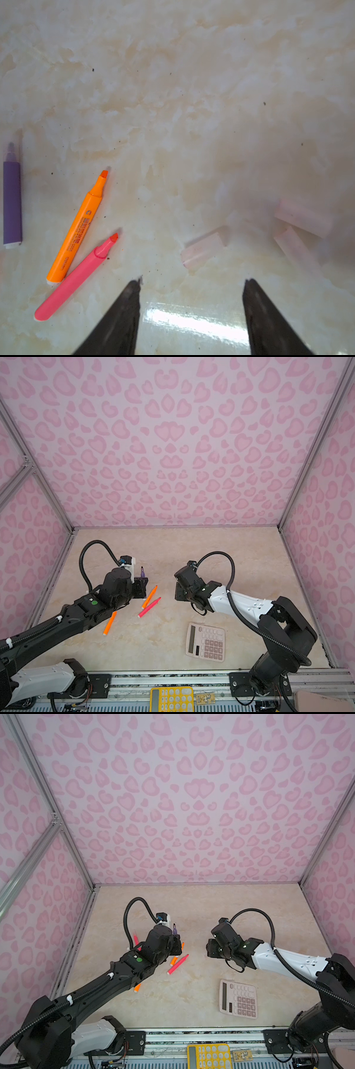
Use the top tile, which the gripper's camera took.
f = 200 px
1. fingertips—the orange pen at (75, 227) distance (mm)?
156 mm.
